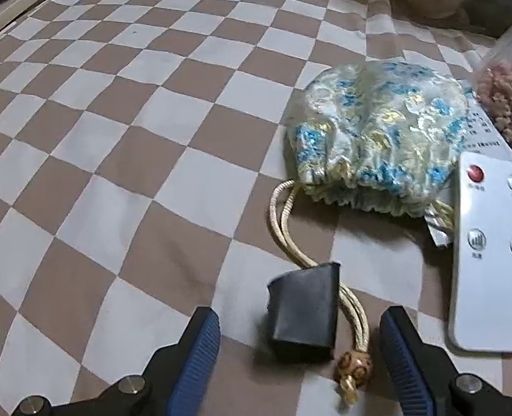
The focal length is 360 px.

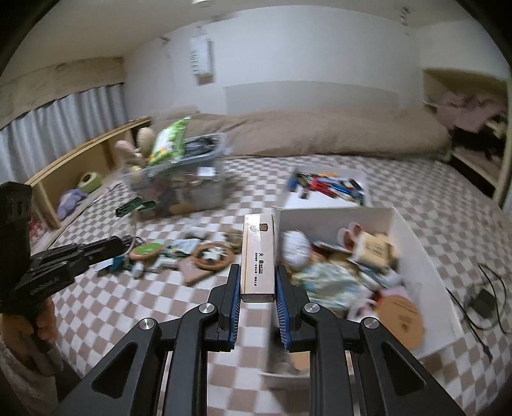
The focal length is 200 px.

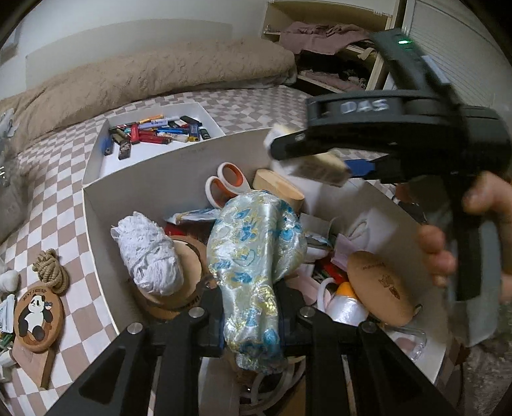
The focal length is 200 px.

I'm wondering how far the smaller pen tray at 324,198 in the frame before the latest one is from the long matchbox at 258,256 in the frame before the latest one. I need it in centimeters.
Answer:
54.8 centimetres
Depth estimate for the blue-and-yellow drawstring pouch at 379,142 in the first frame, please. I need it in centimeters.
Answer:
13.7 centimetres
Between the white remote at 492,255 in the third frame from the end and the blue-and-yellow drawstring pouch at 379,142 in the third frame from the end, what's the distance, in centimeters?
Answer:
6.6 centimetres
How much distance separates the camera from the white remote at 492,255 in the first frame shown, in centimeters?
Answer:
11.8 centimetres
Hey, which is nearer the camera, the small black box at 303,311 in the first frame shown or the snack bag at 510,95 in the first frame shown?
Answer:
the small black box
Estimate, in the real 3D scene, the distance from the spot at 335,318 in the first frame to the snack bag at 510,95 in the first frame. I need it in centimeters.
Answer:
16.0 centimetres
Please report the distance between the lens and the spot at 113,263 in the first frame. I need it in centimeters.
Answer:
13.6 centimetres
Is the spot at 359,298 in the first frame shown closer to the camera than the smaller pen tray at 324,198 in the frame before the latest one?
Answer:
yes
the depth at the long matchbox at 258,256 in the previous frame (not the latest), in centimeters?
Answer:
11.2 centimetres
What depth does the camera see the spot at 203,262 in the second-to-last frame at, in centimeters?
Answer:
41.4 centimetres
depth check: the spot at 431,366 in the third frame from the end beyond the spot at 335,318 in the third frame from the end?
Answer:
no
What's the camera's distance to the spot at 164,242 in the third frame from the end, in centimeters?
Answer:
14.2 centimetres
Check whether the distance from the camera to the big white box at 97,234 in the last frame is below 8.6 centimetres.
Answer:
no
